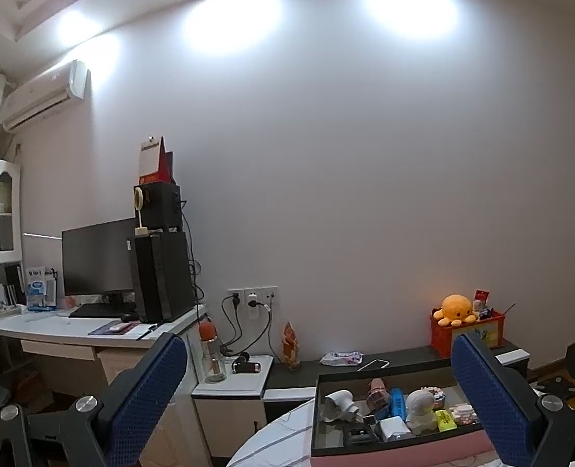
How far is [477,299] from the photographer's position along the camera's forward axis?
141.6 cm

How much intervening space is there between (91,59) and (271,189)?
1631 millimetres

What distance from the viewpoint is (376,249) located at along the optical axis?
1486 mm

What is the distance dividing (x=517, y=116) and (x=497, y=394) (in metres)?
1.965

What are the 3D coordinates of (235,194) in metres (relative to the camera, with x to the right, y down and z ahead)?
(-0.257, -0.190, 1.551)

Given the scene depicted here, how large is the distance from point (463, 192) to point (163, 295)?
148.6 centimetres

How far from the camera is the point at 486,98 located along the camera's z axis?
142.4cm

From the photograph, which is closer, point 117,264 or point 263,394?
point 263,394

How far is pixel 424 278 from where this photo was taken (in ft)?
4.801

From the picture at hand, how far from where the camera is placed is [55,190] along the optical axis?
66.27 inches

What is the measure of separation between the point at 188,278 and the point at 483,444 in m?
1.356

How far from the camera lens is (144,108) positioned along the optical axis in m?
1.612

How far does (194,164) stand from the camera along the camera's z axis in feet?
5.164

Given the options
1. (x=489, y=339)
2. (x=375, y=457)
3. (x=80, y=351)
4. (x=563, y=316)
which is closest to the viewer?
(x=375, y=457)

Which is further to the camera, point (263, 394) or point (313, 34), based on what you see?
point (313, 34)

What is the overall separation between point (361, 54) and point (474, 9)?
92.9cm

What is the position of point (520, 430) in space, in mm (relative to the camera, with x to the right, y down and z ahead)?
(59, 51, 55)

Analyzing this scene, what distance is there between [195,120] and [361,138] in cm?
86.5

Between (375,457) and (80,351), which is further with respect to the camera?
(80,351)

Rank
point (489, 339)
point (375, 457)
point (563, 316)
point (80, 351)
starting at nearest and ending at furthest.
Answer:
point (375, 457) → point (80, 351) → point (489, 339) → point (563, 316)

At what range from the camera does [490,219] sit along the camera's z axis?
142.8 cm

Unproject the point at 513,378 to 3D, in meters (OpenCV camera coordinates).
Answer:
(0.066, 0.043, 0.070)

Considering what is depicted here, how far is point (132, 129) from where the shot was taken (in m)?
1.618
